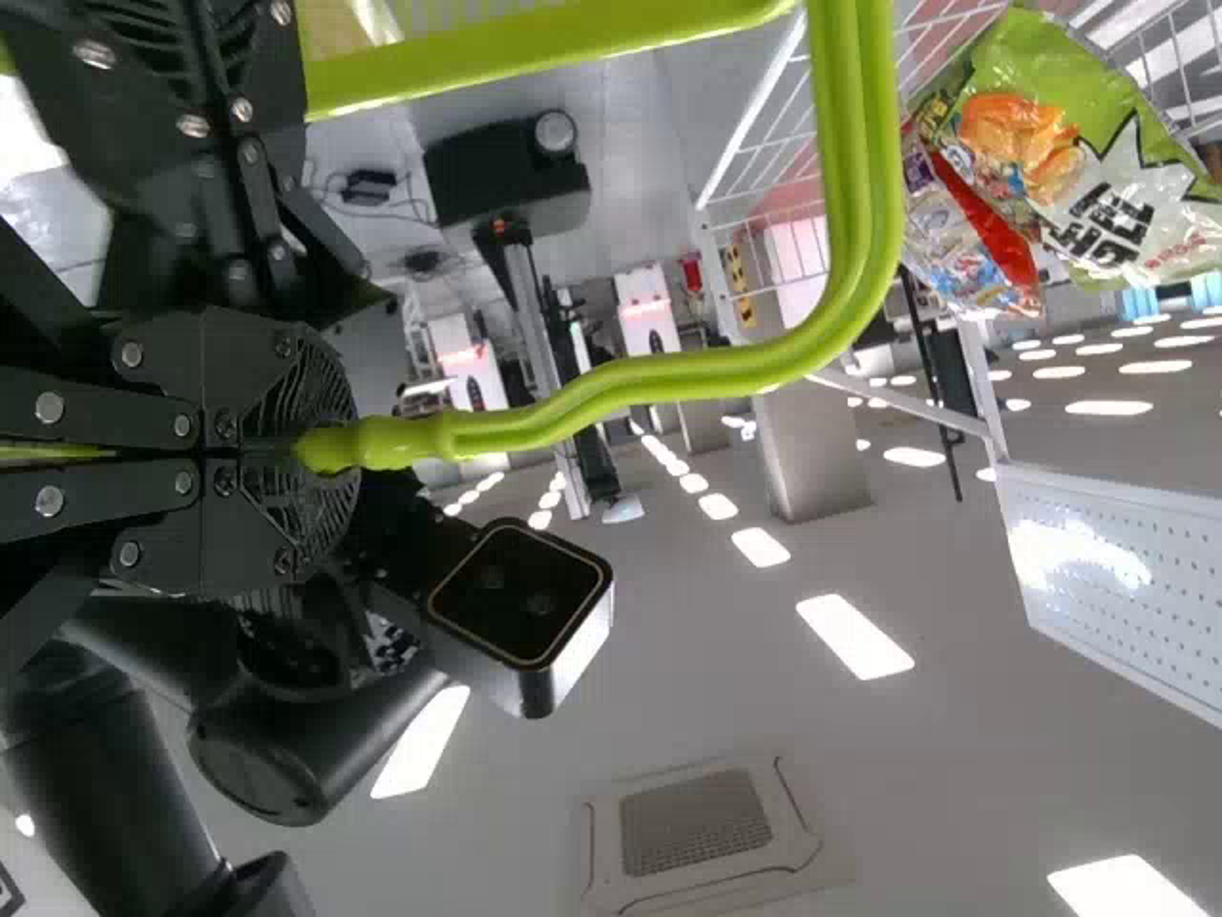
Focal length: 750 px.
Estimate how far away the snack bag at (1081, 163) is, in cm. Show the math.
Physical size ~ 21.7 cm
Endpoints: (967, 49), (1192, 274)
Size in the image = sqrt((1192 - 967)**2 + (274 - 49)**2) = 318 px
Depth = focal length * physical size / size in the image = 750 * 21.7 / 318 = 51.2 cm
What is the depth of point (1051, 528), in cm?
74.6
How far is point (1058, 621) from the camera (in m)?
0.784
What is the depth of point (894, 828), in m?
2.457
